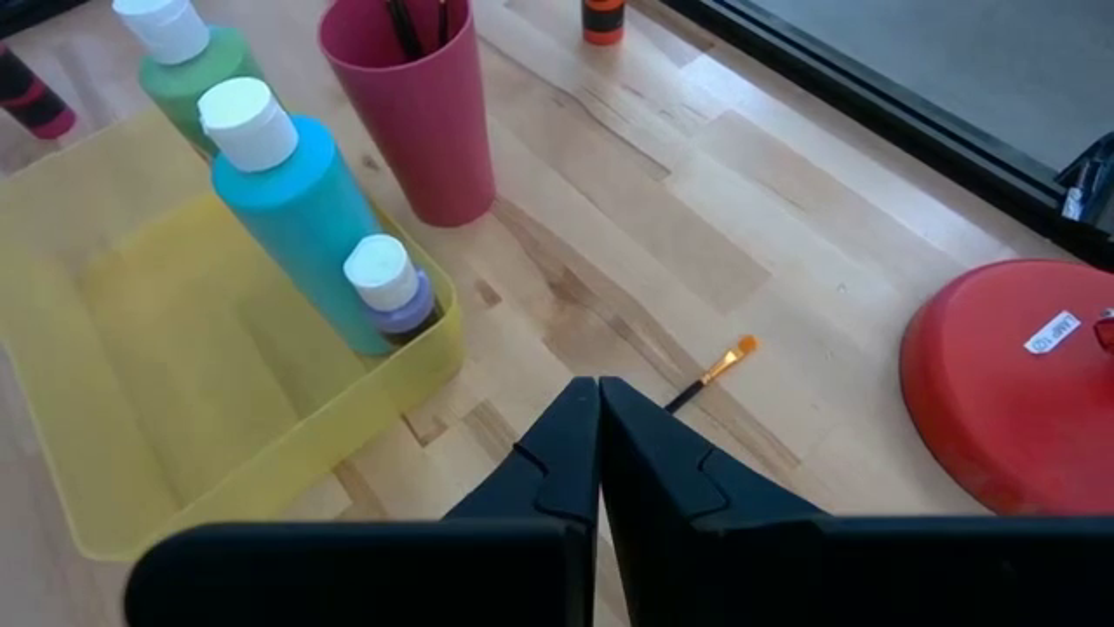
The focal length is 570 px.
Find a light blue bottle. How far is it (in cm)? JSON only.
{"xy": [284, 183], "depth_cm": 21.0}
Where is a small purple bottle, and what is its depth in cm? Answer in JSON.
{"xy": [392, 286], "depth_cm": 23.3}
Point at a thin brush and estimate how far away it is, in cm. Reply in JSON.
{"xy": [749, 345], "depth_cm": 31.5}
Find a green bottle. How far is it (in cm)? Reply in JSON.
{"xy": [199, 54], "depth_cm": 24.6}
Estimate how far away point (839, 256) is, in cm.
33.9
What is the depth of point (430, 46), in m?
0.308
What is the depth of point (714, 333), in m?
0.321
